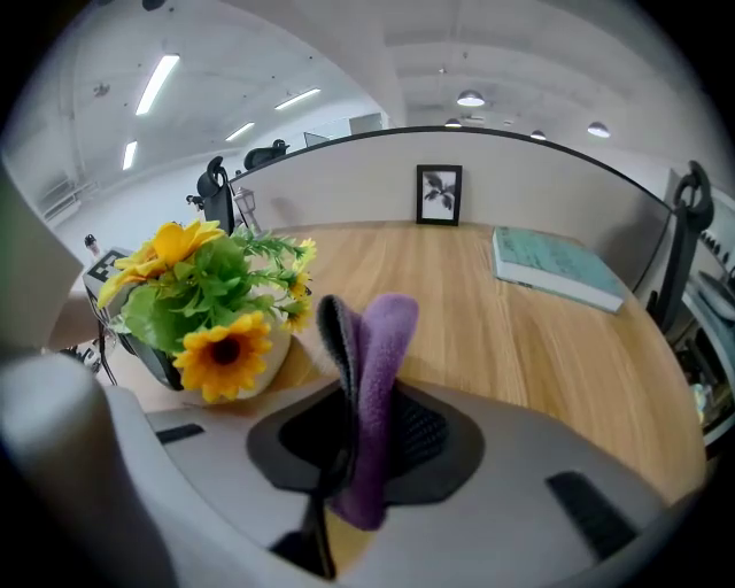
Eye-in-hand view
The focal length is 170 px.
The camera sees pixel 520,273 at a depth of 20.6 centimeters.
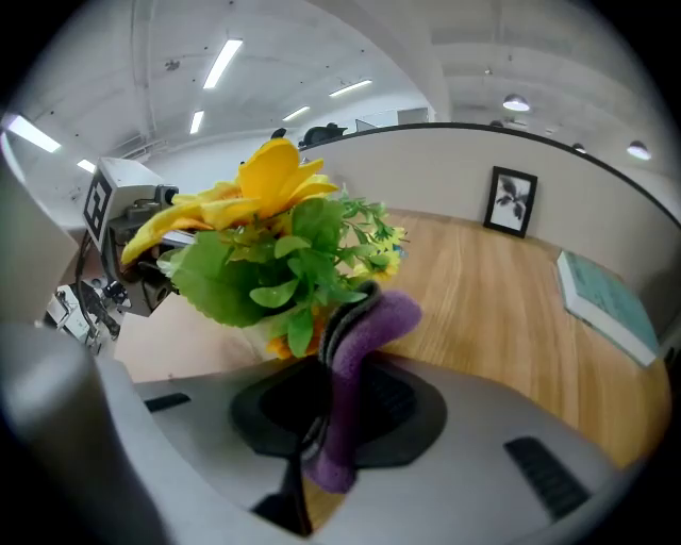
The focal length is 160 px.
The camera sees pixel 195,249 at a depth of 7.5 centimeters.
